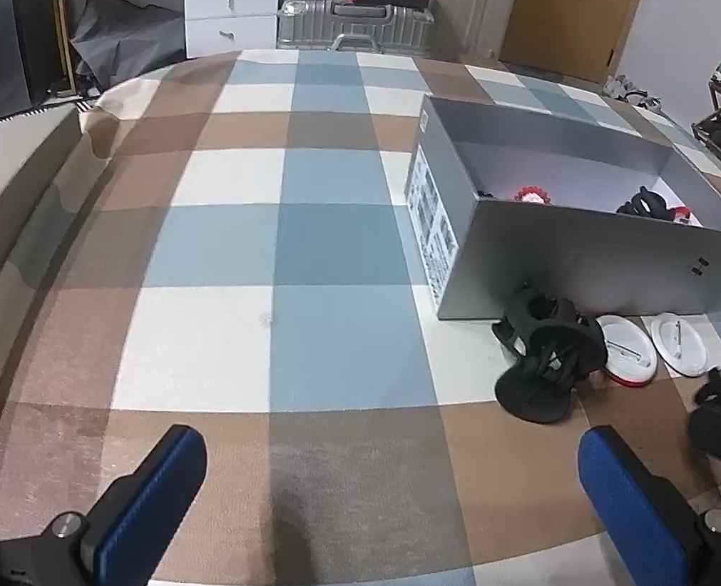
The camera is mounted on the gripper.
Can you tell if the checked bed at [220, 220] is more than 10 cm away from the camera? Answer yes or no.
Yes
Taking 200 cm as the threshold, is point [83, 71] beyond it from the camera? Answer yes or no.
No
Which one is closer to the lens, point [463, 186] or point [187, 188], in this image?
Closer: point [463, 186]
